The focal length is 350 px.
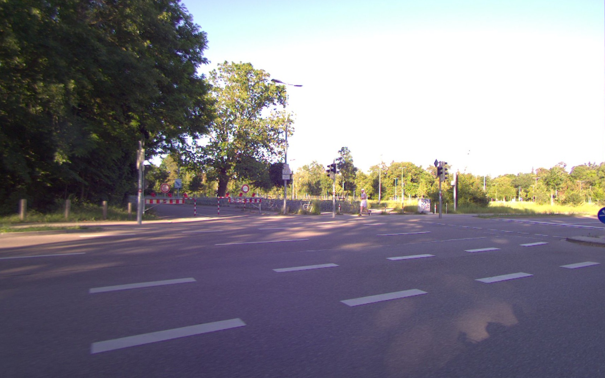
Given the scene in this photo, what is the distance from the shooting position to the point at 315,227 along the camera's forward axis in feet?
45.2

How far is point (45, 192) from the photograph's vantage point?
63.0ft

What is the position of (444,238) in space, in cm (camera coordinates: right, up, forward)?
(471, -159, 1153)

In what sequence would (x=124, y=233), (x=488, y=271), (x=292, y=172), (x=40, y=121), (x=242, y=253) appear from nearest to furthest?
(x=488, y=271) → (x=242, y=253) → (x=124, y=233) → (x=40, y=121) → (x=292, y=172)

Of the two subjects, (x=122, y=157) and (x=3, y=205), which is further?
(x=122, y=157)

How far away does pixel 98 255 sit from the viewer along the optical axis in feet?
23.6

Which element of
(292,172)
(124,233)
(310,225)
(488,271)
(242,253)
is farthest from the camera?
(292,172)

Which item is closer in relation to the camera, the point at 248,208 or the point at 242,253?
the point at 242,253

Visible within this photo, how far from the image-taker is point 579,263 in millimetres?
7752

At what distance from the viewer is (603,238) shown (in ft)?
36.9

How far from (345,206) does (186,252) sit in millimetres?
21518

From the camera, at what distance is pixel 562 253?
9.23m

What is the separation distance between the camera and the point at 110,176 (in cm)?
2045

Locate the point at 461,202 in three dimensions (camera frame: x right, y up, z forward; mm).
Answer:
(15655, -1302, 34369)

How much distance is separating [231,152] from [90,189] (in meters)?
39.9

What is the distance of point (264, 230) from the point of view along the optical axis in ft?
39.9

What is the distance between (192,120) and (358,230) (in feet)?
58.3

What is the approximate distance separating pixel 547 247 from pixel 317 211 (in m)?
15.5

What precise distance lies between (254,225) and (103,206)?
833 cm

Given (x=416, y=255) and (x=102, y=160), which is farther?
(x=102, y=160)

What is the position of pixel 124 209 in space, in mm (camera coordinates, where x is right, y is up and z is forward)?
(-9438, -1056, 18425)

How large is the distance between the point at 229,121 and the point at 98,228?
58.1 meters

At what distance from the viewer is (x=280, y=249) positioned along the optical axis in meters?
8.58
